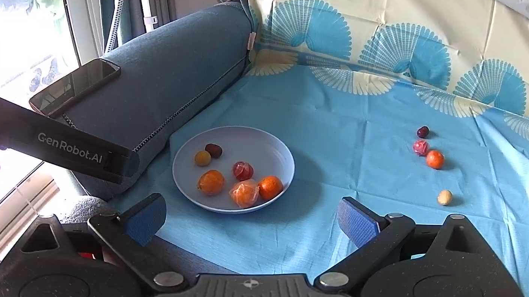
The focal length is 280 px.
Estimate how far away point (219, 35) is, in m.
0.680
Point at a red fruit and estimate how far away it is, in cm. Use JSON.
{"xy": [243, 171], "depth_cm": 44.1}
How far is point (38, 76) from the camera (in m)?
1.653
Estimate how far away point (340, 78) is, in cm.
72.8
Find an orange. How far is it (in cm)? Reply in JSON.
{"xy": [270, 186], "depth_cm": 40.5}
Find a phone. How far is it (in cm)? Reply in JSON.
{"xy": [70, 88], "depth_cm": 37.7}
